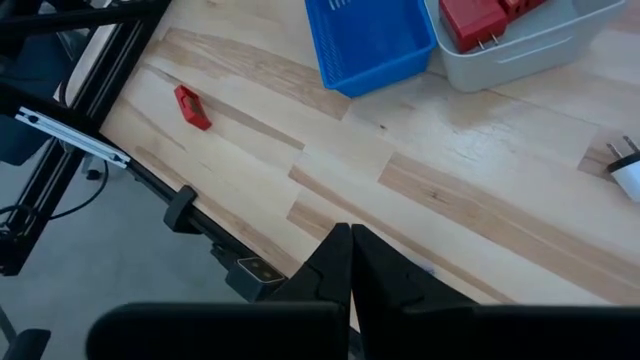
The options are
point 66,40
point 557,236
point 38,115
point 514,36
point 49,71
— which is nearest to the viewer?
point 557,236

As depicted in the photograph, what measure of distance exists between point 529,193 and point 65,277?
7.455ft

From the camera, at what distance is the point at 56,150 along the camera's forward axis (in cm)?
55.1

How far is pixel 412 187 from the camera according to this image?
1.094 feet

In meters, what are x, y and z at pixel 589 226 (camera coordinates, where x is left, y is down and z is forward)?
(-0.227, 0.037, 0.270)

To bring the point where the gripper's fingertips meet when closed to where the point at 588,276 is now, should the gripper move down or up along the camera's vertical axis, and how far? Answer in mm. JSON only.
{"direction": "down", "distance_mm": 59}

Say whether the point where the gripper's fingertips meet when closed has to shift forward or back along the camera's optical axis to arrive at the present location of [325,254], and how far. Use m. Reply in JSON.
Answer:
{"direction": "back", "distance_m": 0.029}

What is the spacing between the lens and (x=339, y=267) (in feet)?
0.237

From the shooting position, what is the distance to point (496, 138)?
312mm

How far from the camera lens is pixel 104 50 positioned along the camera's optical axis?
1.847 feet

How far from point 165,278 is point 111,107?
3.850ft

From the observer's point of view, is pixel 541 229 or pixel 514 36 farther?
pixel 514 36

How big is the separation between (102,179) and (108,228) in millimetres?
302

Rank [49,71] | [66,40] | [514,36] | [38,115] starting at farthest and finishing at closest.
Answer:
[66,40] > [49,71] > [38,115] > [514,36]

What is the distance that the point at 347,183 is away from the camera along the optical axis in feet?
1.184

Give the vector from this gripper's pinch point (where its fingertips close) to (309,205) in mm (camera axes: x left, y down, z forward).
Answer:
(23, 8, 264)

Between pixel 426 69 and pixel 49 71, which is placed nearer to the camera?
pixel 426 69

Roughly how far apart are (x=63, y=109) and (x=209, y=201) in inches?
12.11

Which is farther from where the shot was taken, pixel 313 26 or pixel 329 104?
pixel 329 104

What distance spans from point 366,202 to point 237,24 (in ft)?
1.108

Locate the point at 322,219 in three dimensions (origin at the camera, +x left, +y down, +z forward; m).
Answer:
(-0.002, 0.042, 0.363)

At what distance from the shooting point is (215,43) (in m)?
0.491

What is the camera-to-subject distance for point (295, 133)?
401 millimetres

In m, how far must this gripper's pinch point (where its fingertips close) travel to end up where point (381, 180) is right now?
0.245

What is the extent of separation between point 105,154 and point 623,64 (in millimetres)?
644

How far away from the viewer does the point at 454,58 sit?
10.56 inches

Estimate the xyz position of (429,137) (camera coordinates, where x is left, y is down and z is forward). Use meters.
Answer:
(-0.114, -0.047, 0.337)
